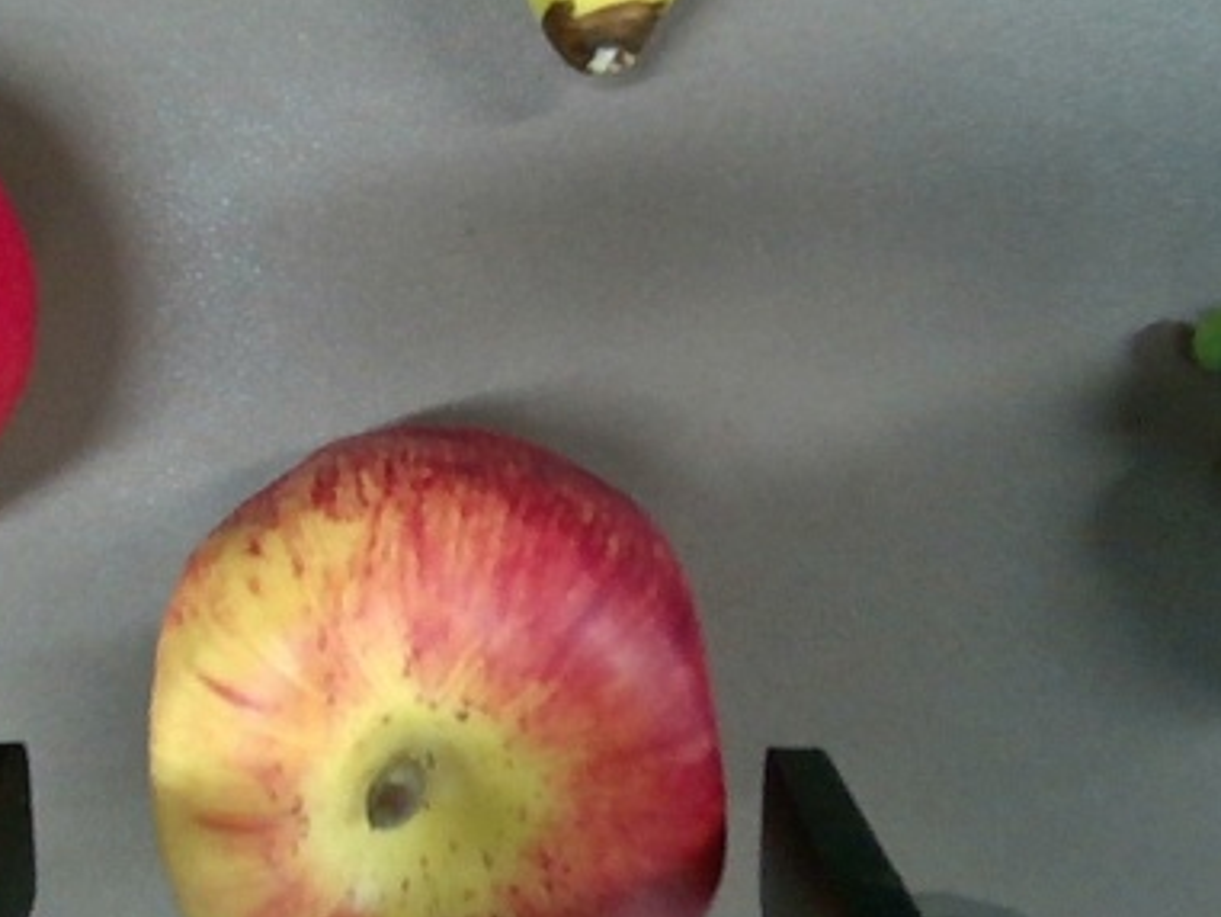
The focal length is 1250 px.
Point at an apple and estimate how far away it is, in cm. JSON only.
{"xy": [440, 799], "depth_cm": 13.0}
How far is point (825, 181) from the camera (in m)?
0.186
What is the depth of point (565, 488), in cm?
14.4
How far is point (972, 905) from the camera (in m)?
0.196
